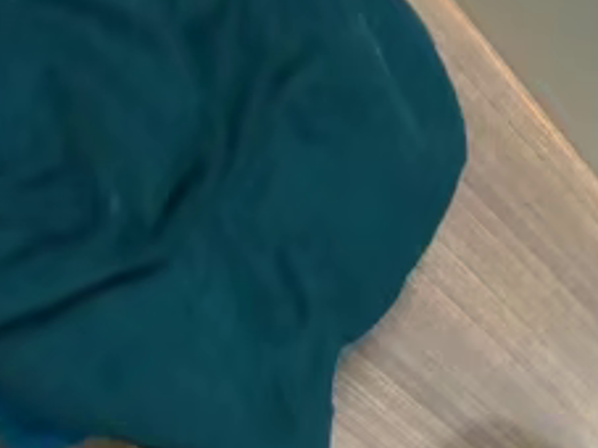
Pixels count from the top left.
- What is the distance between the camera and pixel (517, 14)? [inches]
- Measured from the camera, pixel (517, 14) is 22.4 in away.
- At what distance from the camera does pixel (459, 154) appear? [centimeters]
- Seen from the camera, pixel (459, 154) lies at a depth of 47.8 cm.
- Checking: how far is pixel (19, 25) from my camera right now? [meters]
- Relative to the camera, pixel (19, 25) sits at a depth of 0.331 m.
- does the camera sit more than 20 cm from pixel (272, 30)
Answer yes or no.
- Yes.
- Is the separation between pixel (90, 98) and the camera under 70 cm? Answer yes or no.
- Yes.
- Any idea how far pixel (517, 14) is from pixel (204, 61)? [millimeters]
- Measured point to point, pixel (517, 14) and pixel (204, 61) are 283 mm apart.
